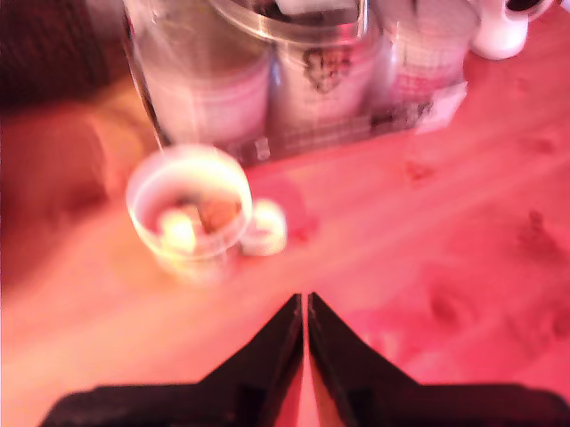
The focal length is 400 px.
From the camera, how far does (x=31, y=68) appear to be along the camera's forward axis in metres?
0.360

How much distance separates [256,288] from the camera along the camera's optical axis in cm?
33.6

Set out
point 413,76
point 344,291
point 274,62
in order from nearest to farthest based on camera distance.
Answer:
point 274,62
point 344,291
point 413,76

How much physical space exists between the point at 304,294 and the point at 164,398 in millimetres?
287

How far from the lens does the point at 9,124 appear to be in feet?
1.285

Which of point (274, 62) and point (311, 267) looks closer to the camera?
point (274, 62)

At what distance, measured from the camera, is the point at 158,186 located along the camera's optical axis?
0.974ft

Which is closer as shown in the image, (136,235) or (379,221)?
(136,235)

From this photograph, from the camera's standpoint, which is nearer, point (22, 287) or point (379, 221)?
point (22, 287)

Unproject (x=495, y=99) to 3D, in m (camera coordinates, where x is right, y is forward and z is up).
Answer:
(0.250, 0.486, 0.142)

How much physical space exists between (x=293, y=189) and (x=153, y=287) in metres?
0.155

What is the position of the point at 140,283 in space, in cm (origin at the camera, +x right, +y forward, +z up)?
(-12.0, 32.7, -5.4)

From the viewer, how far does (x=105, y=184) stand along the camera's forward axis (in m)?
0.370

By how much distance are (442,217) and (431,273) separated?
6.3cm

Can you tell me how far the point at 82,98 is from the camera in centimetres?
40.8

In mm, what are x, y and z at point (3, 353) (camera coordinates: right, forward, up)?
(-206, 290, -99)

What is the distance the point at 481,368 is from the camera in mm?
322

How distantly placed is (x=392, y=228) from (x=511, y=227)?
12.1 centimetres

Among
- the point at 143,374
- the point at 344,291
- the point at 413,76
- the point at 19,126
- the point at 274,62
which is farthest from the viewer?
the point at 19,126

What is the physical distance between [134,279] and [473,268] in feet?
0.973

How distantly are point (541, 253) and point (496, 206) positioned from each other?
0.059 metres

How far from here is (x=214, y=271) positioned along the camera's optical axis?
0.299m

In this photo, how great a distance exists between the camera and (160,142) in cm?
33.9
